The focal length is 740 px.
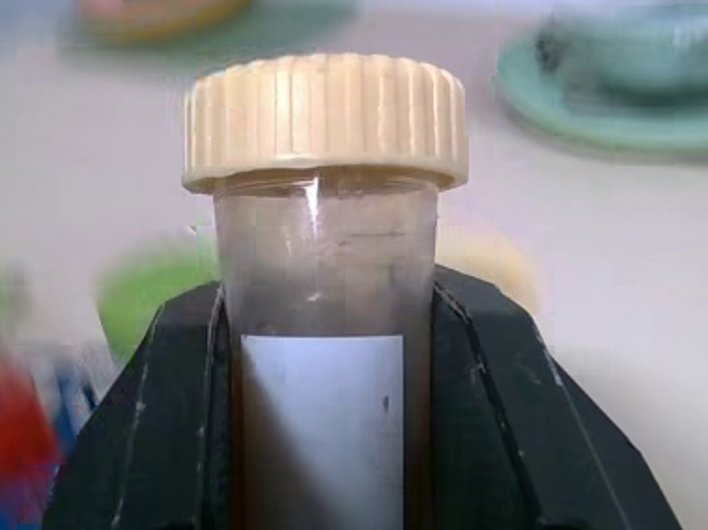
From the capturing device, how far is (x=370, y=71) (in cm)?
7.7

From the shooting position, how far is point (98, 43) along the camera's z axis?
0.763 m

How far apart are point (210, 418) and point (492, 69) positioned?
512 mm

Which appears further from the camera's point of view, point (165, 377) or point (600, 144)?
point (600, 144)

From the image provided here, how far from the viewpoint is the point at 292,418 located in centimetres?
7.7

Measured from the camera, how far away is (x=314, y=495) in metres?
0.077

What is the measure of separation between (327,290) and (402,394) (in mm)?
14

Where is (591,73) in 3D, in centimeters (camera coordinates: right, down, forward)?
(14.3, -11.7, 47.2)

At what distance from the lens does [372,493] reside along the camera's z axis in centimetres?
7.8

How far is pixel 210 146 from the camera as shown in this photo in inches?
3.10

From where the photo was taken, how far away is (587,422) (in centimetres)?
6.9

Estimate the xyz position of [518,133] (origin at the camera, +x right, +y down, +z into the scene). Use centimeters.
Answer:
(9.7, -8.0, 46.2)

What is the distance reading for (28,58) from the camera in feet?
2.517

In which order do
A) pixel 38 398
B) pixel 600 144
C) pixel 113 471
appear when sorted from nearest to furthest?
pixel 113 471
pixel 38 398
pixel 600 144

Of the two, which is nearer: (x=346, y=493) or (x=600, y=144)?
(x=346, y=493)

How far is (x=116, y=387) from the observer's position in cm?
7.0

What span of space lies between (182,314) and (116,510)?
0.028 metres

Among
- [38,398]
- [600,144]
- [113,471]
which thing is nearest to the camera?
[113,471]

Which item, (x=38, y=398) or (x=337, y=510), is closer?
(x=337, y=510)

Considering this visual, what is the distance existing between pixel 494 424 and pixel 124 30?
725 mm

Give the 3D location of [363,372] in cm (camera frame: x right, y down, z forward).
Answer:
(0.1, 1.1, 7.8)

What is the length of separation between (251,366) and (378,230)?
20 mm

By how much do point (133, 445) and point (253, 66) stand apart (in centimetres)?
4.0
